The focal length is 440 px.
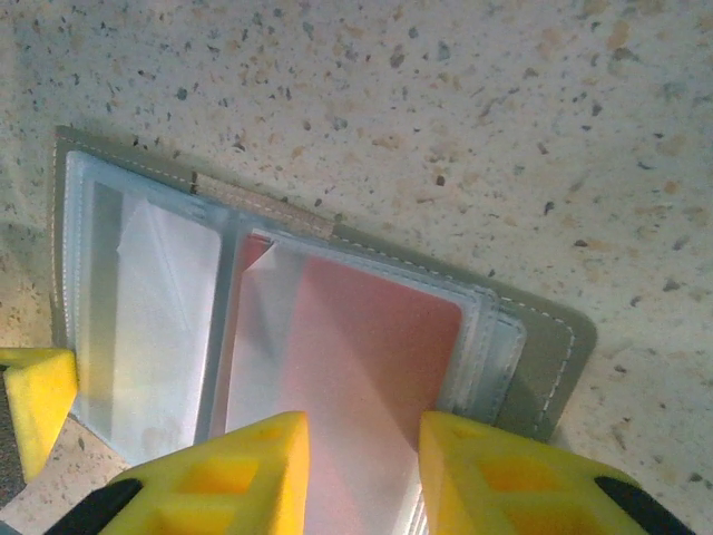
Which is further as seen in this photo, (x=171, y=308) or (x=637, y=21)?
(x=171, y=308)

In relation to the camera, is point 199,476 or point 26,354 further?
point 26,354

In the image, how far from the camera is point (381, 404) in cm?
9.7

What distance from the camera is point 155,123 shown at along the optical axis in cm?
12.4

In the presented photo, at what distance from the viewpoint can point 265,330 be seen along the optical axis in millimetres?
107

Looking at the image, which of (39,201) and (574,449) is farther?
(39,201)

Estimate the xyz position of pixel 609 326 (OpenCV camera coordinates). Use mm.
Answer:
(48, 10, 82)

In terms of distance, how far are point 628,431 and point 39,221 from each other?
0.19 metres

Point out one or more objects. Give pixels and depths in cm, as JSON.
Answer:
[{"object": "card holder", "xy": [548, 349], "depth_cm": 8.6}]

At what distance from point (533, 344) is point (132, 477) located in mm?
74

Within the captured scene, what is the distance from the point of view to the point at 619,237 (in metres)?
0.08

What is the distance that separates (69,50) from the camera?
0.14 meters

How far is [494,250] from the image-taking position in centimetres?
8.9

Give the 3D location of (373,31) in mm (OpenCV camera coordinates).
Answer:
(3, -51, 93)

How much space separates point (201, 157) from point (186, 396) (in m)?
0.07

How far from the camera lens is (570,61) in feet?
0.26

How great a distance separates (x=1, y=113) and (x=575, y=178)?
19.0 cm

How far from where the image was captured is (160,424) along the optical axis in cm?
13.4
